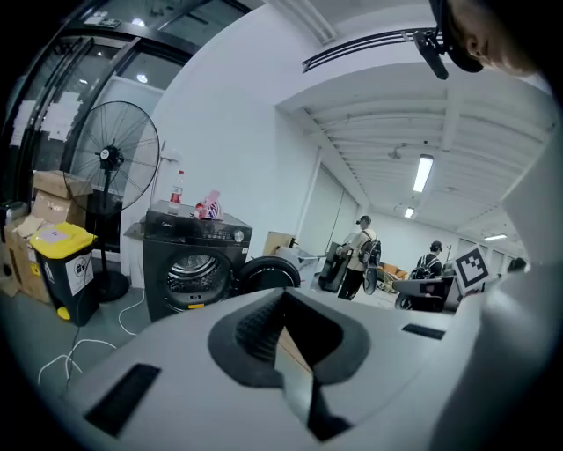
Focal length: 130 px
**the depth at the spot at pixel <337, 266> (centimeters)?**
Close to 263.4 cm.

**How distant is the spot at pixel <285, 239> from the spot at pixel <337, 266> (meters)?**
1.374 m

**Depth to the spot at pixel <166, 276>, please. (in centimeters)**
Maybe 55.7 cm.

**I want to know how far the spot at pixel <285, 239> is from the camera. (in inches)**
Roughly 85.1 in.

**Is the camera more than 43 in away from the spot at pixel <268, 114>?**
yes

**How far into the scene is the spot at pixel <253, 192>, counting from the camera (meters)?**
I'd estimate 1.622 m.

